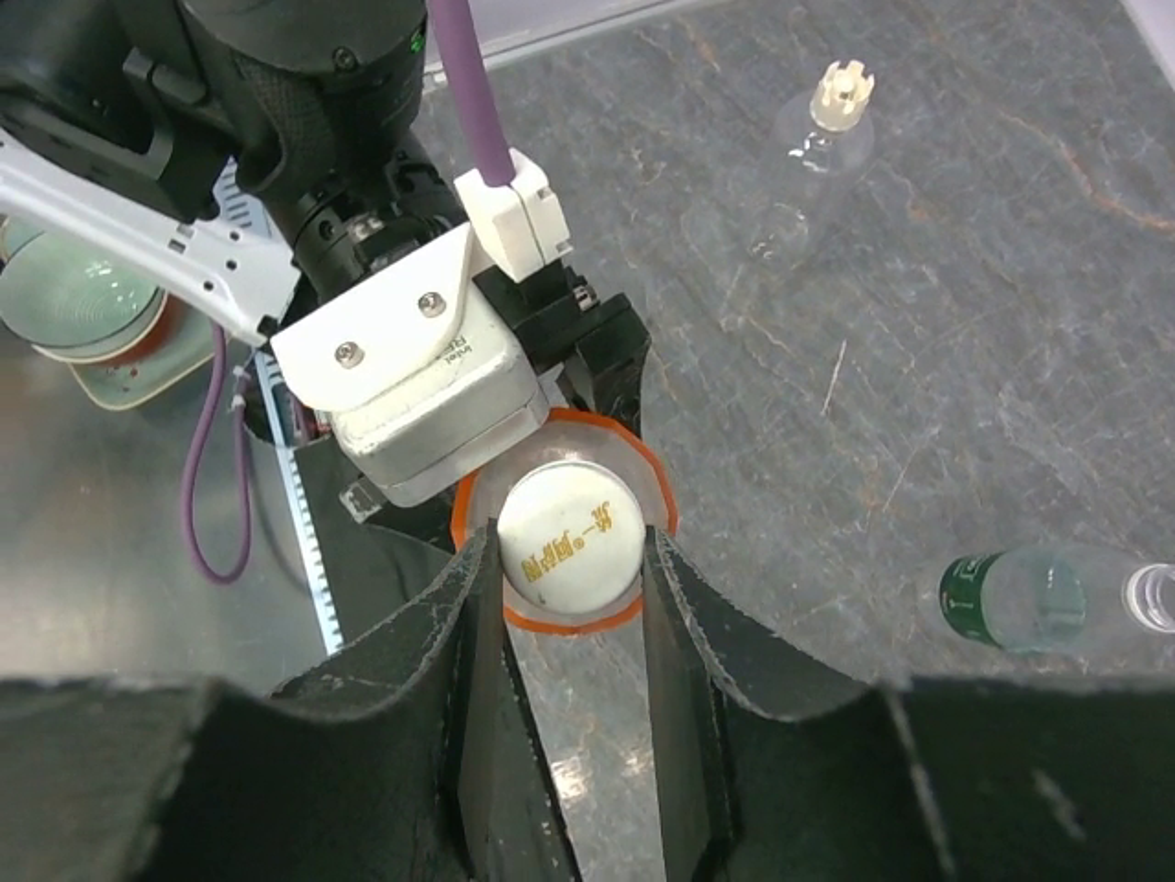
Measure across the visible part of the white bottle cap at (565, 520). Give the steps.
Real span: about 3.0 cm
Opposite edges: (547, 464), (597, 612)
Apparent span = sqrt((597 - 547)^2 + (612 - 464)^2) = 156 px
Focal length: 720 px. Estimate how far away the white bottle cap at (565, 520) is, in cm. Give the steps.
Depth = focal length * real span / apparent span = 720 * 3.0 / 156 = 13.8 cm
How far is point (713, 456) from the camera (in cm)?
57.3
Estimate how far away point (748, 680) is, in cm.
7.3
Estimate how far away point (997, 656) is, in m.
0.535
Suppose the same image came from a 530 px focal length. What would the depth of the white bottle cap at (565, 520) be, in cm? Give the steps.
Depth = focal length * real span / apparent span = 530 * 3.0 / 156 = 10.2 cm
